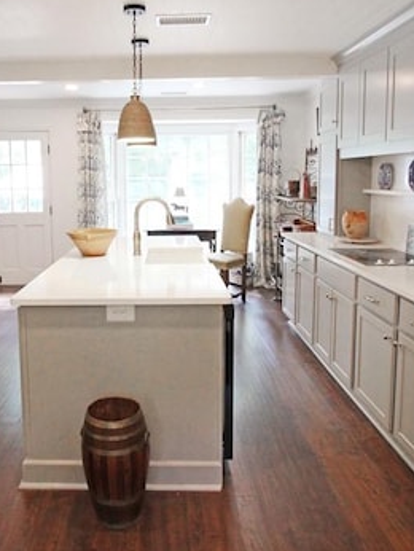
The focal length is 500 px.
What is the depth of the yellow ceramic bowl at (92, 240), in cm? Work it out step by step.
Edges: (67, 234), (116, 234)
Real span ~ 32.9 cm
Span in the image = 116 - 67 = 49 px
Depth = focal length * real span / span in the image = 500 * 32.9 / 49 = 335.7 cm
